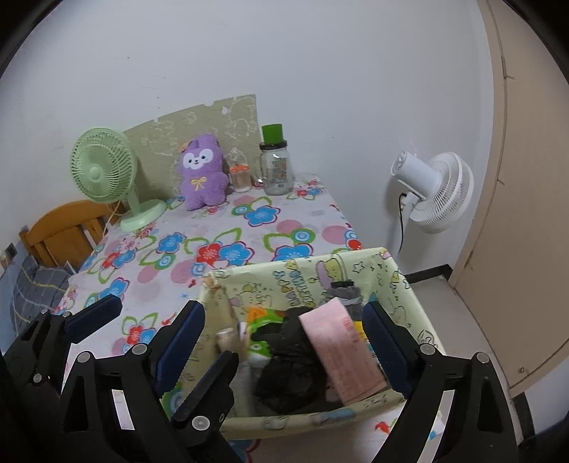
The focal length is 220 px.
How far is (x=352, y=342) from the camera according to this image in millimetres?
162

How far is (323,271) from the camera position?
22.5cm

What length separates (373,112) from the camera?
1.901 feet

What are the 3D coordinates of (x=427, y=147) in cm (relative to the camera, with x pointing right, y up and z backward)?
(56.3, 37.5, -65.0)

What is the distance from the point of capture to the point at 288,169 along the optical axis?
54.8cm

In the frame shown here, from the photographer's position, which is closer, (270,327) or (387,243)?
(270,327)

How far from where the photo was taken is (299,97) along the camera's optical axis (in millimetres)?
548

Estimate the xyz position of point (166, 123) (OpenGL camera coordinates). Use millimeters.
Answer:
(-364, 378, -539)

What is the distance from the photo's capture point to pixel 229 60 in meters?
0.46

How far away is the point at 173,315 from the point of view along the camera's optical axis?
0.29 m

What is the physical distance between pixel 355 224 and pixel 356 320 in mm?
690

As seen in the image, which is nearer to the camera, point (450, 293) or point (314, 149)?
point (314, 149)

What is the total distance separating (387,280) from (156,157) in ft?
2.40

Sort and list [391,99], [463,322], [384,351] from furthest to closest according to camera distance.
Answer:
[463,322] > [391,99] > [384,351]

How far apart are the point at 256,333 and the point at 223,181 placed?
46.5cm

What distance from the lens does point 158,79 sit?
0.45 metres

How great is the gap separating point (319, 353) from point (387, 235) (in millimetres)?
849
